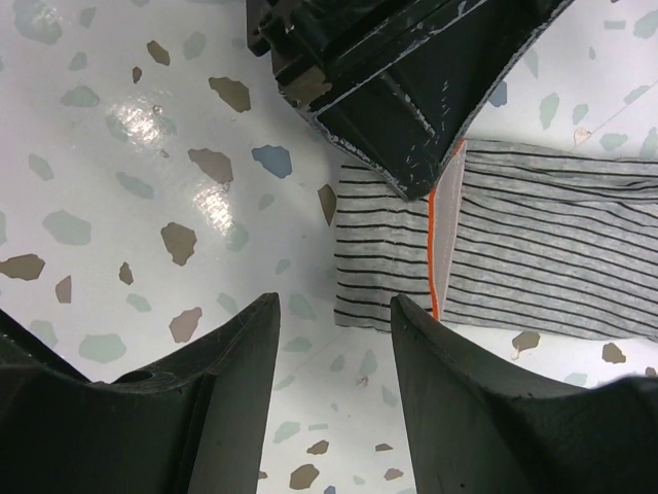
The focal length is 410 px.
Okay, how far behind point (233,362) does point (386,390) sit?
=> Approximately 13.1 cm.
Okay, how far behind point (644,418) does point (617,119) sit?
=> Approximately 16.0 cm.
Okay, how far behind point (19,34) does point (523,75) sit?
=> Approximately 2.8 cm.
